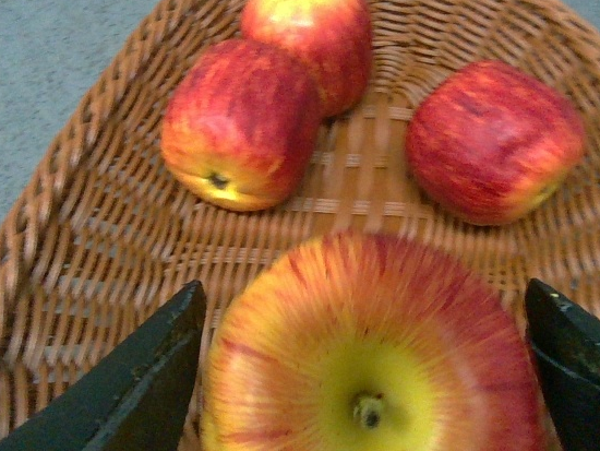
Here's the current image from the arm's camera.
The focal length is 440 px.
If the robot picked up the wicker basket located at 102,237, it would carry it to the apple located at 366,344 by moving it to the right in the frame.
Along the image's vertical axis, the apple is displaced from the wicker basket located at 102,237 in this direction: down.
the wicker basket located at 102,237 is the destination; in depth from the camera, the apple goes farther
